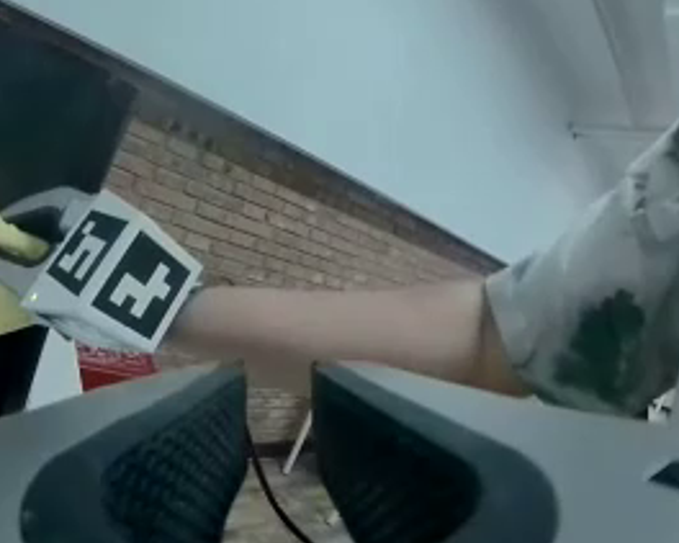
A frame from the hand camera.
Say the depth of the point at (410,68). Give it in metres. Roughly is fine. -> Around 1.63 metres.
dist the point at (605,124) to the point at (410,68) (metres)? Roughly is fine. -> 2.69 metres
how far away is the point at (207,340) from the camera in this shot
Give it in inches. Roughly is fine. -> The depth is 11 inches.
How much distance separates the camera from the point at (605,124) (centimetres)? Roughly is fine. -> The point at (605,124) sits about 316 centimetres away.
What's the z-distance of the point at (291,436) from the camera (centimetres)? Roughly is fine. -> It's 215 centimetres away.
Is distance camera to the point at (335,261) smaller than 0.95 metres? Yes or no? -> No
